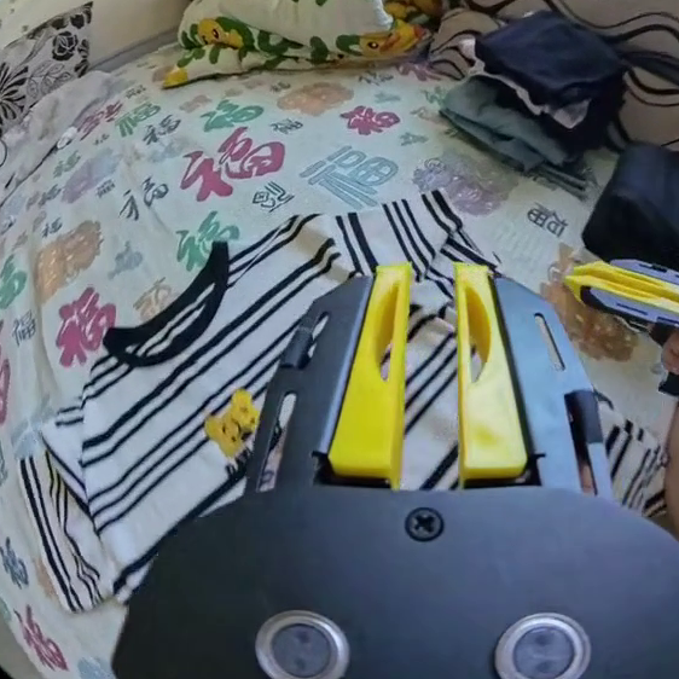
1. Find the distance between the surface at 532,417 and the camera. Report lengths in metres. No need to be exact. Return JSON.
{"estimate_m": 0.07}
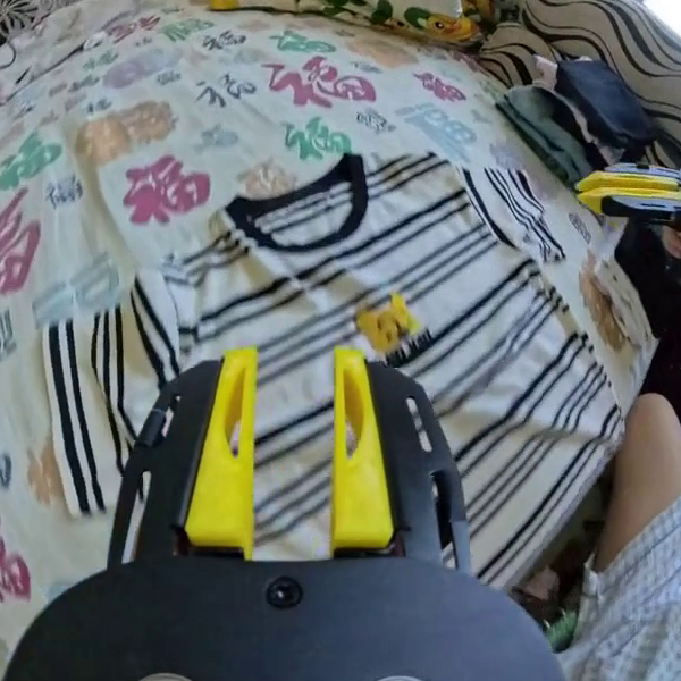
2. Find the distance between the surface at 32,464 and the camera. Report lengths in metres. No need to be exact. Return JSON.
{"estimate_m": 0.23}
